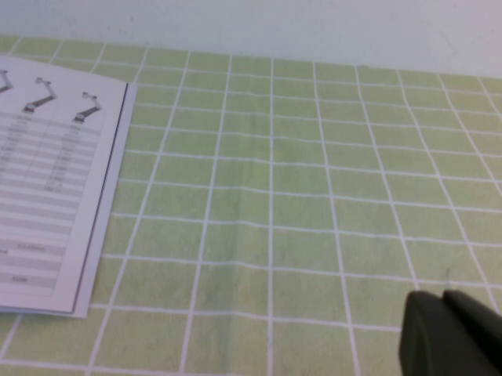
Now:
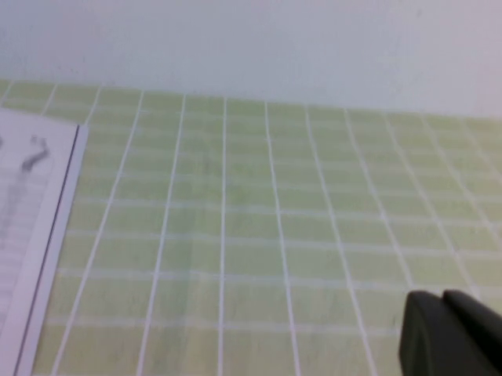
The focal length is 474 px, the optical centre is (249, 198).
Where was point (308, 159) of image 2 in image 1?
[357, 118]
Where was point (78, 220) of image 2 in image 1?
[129, 169]
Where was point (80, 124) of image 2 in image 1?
[129, 82]
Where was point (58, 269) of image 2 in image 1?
[112, 212]
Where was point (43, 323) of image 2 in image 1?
[99, 260]
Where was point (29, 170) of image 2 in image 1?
[81, 123]
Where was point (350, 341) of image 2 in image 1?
[402, 290]
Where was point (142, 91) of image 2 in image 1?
[189, 53]
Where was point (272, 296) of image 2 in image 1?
[322, 245]
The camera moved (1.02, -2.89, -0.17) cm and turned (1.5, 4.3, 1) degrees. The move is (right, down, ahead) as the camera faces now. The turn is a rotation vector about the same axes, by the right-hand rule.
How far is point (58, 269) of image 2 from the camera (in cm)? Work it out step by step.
Match in image 1: (112, 212)
Lens distortion: small
With the camera's turn undone = (112, 212) rotated by (-1.5, -4.3, -1) degrees = (73, 228)
Disparity in y = 228 - 269 = -41 px
Pixels from centre = 228 - 198 = 30 px
Depth = (focal length * move down - pixels from centre * move ahead) / disparity = (474 * (-2.89) - 30 * (-0.17)) / (-41) = (-1369.86 - (-5.1)) / (-41) = -1364.76 / (-41) = 33.3 cm
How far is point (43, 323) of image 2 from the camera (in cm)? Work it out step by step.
Match in image 1: (99, 260)
Lens distortion: small
With the camera's turn undone = (99, 260) rotated by (-1.5, -4.3, -1) degrees = (59, 278)
Disparity in y = 278 - 323 = -45 px
Pixels from centre = 278 - 198 = 80 px
Depth = (focal length * move down - pixels from centre * move ahead) / disparity = (474 * (-2.89) - 80 * (-0.17)) / (-45) = (-1369.86 - (-13.6)) / (-45) = -1356.26 / (-45) = 30.1 cm
